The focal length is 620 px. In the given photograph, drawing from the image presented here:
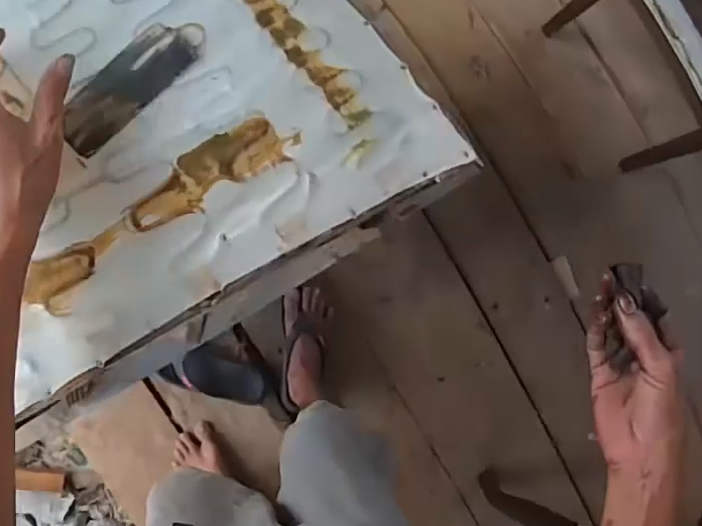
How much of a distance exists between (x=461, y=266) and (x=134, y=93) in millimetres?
1086

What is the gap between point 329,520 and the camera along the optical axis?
626 mm

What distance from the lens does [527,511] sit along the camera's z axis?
118.4 cm

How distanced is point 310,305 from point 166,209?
2.666ft

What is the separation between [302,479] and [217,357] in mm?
522

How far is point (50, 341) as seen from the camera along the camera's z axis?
43.0 centimetres

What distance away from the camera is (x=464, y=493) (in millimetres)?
1330

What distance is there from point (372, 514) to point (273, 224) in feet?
1.162

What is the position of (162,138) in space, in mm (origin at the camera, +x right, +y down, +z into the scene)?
(-140, -94, 446)

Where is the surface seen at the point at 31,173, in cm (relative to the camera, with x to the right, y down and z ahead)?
(-20.5, -5.9, 36.3)

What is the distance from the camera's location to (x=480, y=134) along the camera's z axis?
1.447 metres

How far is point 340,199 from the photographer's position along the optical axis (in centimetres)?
48.7

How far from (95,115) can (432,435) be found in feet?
3.680

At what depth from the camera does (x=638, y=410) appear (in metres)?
0.393

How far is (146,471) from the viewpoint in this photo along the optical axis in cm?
120.0

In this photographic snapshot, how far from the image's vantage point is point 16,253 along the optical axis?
0.356 metres

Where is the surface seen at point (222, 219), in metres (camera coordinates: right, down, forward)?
(-0.097, -0.033, 0.464)
